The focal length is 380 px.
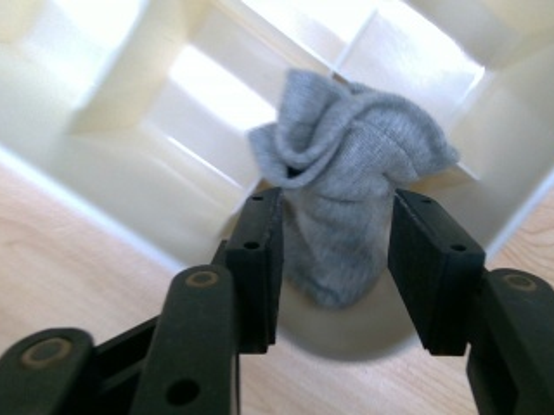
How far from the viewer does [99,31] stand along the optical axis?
0.530 feet

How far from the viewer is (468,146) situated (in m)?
0.14

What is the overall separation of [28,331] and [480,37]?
0.25 m

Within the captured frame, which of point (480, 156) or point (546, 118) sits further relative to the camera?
point (480, 156)

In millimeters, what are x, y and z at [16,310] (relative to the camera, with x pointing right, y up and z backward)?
(-128, -51, -194)

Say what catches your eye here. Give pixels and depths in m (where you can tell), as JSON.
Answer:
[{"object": "cream divided box", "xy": [103, 184], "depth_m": 0.109}, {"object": "grey sock", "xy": [352, 142]}]

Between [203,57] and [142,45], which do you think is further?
[203,57]

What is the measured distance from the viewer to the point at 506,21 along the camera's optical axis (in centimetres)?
14.5

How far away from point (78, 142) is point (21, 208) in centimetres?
8.4

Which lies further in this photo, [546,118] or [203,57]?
[203,57]

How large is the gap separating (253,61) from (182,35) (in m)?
0.03

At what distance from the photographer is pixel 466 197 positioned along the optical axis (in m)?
0.11

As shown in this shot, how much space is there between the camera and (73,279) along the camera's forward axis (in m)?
0.19

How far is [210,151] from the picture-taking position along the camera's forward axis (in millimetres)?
168

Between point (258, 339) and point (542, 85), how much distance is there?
0.12m

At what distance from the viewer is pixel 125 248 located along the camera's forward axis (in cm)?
18.2

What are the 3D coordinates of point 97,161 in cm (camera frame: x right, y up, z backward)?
(-5.4, 1.4, -11.9)

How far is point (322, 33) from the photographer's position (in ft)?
0.51
